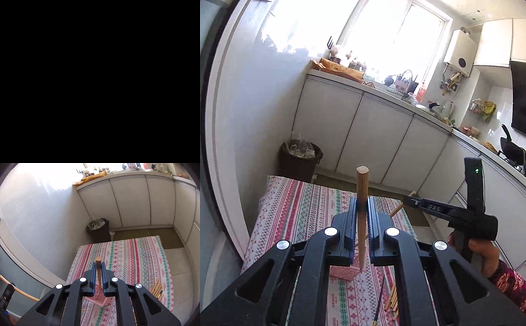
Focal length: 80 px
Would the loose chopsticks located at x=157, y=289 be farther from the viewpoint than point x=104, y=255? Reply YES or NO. NO.
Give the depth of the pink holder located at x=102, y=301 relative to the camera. 0.299 m.
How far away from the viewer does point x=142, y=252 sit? 0.399 m.
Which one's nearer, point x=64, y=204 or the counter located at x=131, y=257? The counter located at x=131, y=257.
